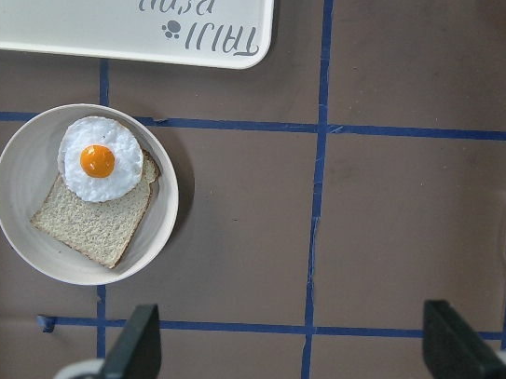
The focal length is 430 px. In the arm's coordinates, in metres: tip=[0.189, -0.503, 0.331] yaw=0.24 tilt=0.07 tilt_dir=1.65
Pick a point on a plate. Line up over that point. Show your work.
Plate: at (17, 212)
Spot straight below the gripper: (264, 193)
Error right in the image ≈ -0.274 m
Error up in the image ≈ -0.013 m
Image right, in the arm's axes = (cos(yaw), sin(yaw)) = (cos(0.24), sin(0.24)) = (0.971, 0.238)
Image up, in the arm's axes = (-sin(yaw), cos(yaw)) = (-0.238, 0.971)
Move = error right · image right + error up · image up = -0.274 · (0.971, 0.238) + (-0.013) · (-0.238, 0.971) = (-0.263, -0.078) m
New position = tip + move = (0.189, -0.503) + (-0.263, -0.078) = (-0.074, -0.581) m
Length of the move = √((-0.263)² + (-0.078)²) = 0.274 m
Already lined up (within 0.02 m)? 0.274 ≥ 0.02, so no
